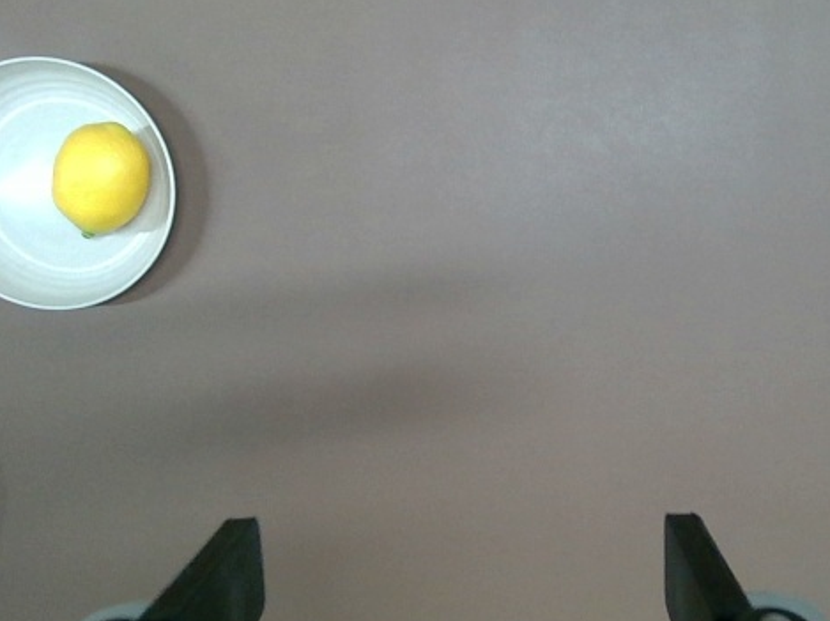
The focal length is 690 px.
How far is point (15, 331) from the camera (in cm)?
57.2
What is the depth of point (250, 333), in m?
0.58
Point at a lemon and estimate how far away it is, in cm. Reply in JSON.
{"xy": [103, 177], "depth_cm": 49.9}
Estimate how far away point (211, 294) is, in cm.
57.2
